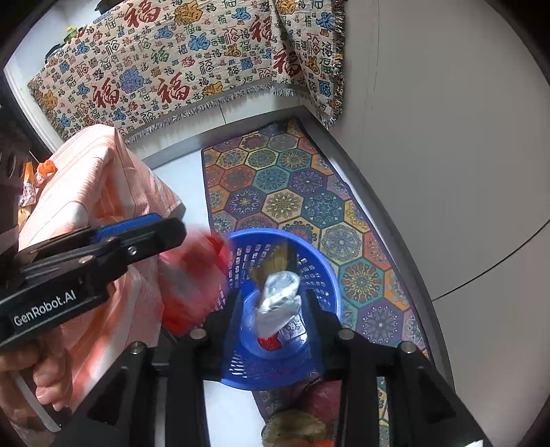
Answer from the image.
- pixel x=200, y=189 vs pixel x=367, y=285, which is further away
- Pixel x=200, y=189
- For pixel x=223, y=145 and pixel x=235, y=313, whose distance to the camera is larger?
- Pixel x=223, y=145
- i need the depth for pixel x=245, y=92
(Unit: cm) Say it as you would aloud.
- Sixty-nine centimetres
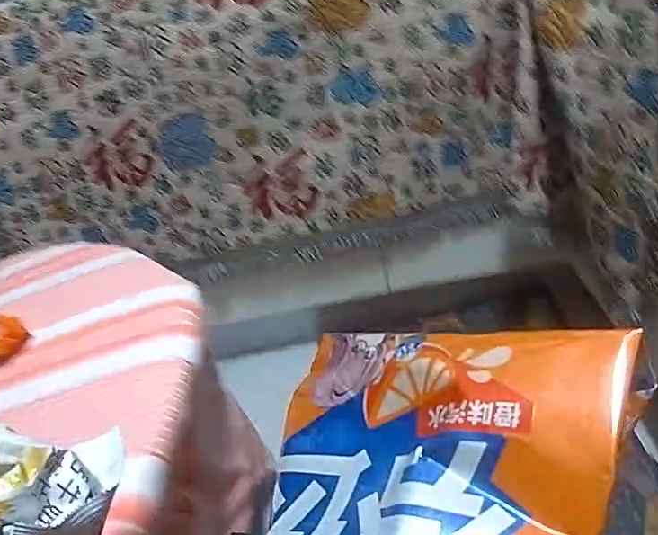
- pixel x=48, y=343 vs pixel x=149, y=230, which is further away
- Pixel x=149, y=230
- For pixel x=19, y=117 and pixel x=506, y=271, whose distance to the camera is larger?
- Pixel x=506, y=271
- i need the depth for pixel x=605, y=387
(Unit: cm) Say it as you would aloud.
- Eight centimetres
